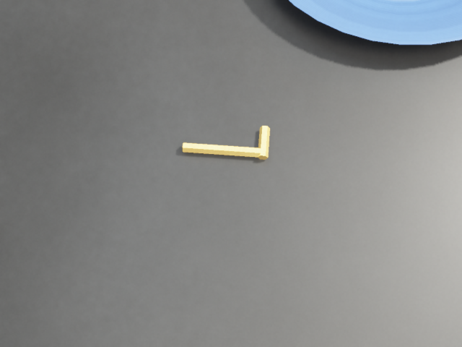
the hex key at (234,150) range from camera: 17.2 inches
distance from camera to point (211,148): 17.2 inches
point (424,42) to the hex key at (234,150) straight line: 5.4 inches
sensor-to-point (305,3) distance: 18.4 inches
